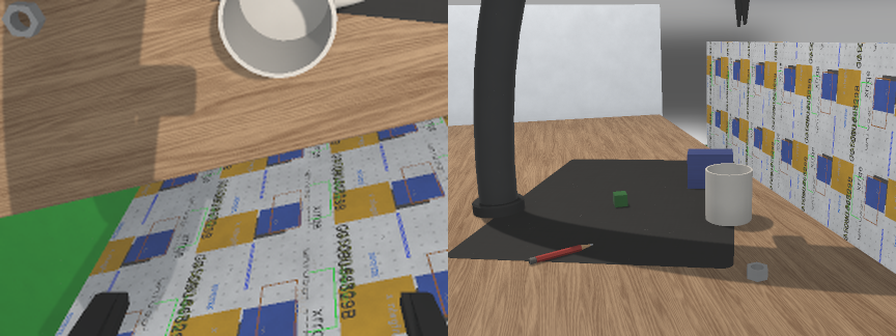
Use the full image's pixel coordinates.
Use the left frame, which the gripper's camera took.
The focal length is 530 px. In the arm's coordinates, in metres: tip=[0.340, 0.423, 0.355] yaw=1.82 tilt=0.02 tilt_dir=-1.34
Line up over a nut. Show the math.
Nut: pixel (15, 22)
Going straight down, the gripper lands at: (298, 19)
Offset right in the image ≈ -0.231 m
Offset up in the image ≈ -0.003 m
Image right, in the arm's axes = (cos(yaw), sin(yaw)) = (cos(1.82), sin(1.82)) = (-0.247, 0.969)
Image up, in the arm's axes = (-sin(yaw), cos(yaw)) = (-0.969, -0.247)
Move = offset right × image right + offset up × image up = -0.231 × (-0.247, 0.969) + (-0.003) × (-0.969, -0.247) = (0.060, -0.223) m
New position = tip + move = (0.340, 0.423) + (0.060, -0.223) = (0.400, 0.200) m
Length of the move = √(0.060² + (-0.223)²) = 0.231 m
Already lined up (within 0.02 m)? 0.231 ≥ 0.02, so no
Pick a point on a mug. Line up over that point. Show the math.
Mug: pixel (287, 10)
Going straight down, the gripper lands at: (298, 19)
Offset right in the image ≈ -0.008 m
Offset up in the image ≈ 0.007 m
Image right, in the arm's axes = (cos(yaw), sin(yaw)) = (cos(1.82), sin(1.82)) = (-0.247, 0.969)
Image up, in the arm's axes = (-sin(yaw), cos(yaw)) = (-0.969, -0.247)
Move = offset right × image right + offset up × image up = -0.008 × (-0.247, 0.969) + 0.007 × (-0.969, -0.247) = (-0.005, -0.009) m
New position = tip + move = (0.340, 0.423) + (-0.005, -0.009) = (0.335, 0.414) m
Length of the move = √((-0.005)² + (-0.009)²) = 0.010 m
Already lined up (within 0.02 m)? 0.010 < 0.02, so yes
